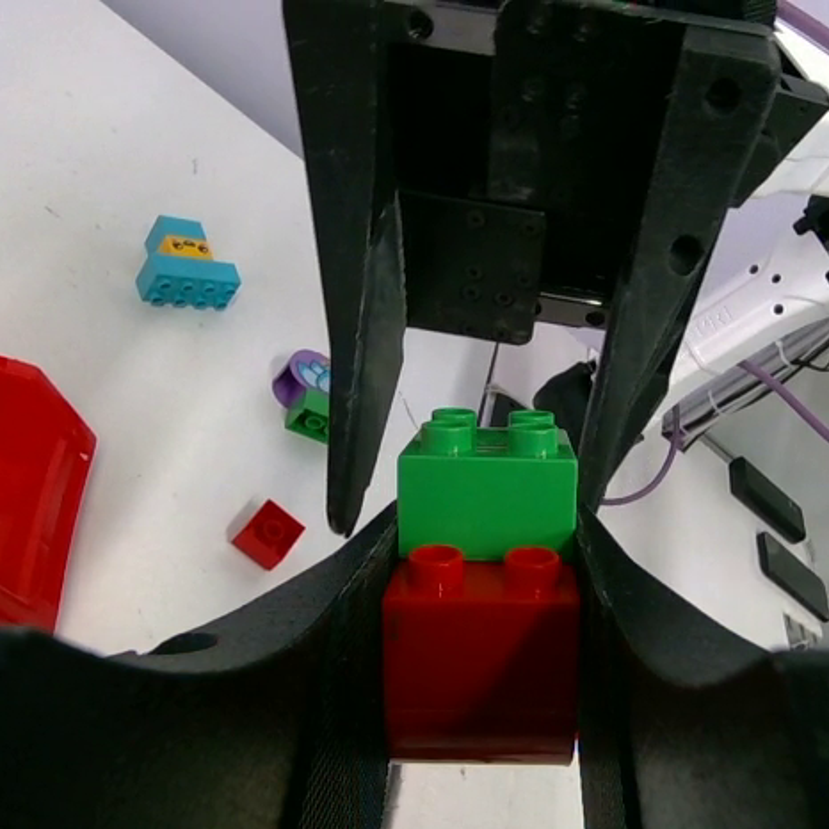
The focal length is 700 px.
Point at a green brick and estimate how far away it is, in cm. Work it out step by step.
Position in the image: (481, 490)
Endpoints: (399, 484), (575, 484)
Size in pixels = 575 - 399 = 176 px
Real size ≈ 3.0 cm
Distance from the camera = focal length × real size / size in pixels = 700 × 3.0 / 176 = 11.9 cm
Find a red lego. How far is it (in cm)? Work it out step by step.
Position in the image: (477, 635)
Endpoints: (478, 759), (482, 562)
Size in pixels = √((482 - 478)² + (759 - 562)²) = 197 px
Real size ≈ 3.1 cm
Distance from the camera = focal length × real size / size in pixels = 700 × 3.1 / 197 = 11.0 cm
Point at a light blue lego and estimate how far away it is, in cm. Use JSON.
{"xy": [173, 280], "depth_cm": 49.5}
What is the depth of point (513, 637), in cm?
10.6
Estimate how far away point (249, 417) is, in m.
0.510
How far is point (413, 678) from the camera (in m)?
0.108
